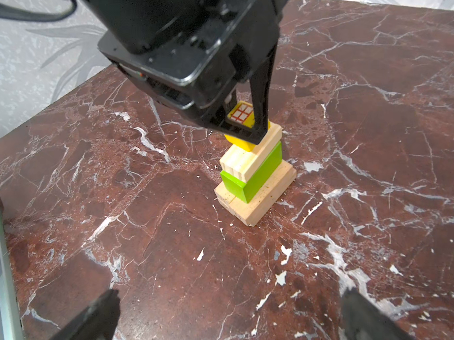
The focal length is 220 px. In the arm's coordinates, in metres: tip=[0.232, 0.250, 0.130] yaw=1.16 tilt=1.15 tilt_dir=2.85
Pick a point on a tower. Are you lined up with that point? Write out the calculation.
Tower: pixel (253, 175)
Where the gripper would land, going straight down: (260, 329)
Error right in the picture ≈ 0.011 m, after correcting for the viewing angle (in raw pixels, the point is left of the landing spot)
Error up in the picture ≈ 0.107 m
Picture right, in the arm's axes = (cos(yaw), sin(yaw)) = (cos(1.16), sin(1.16)) = (0.399, 0.917)
Picture up, in the arm's axes = (-sin(yaw), cos(yaw)) = (-0.917, 0.399)
Move = error right * picture right + error up * picture up = 0.011 * (0.399, 0.917) + 0.107 * (-0.917, 0.399) = (-0.094, 0.053) m
Target = tip + move = (0.232, 0.250) + (-0.094, 0.053) = (0.138, 0.303) m
Distance to move = sqrt((-0.094)^2 + 0.053^2) = 0.108 m
Lined up (within 0.02 m)? 0.108 >= 0.02, so no
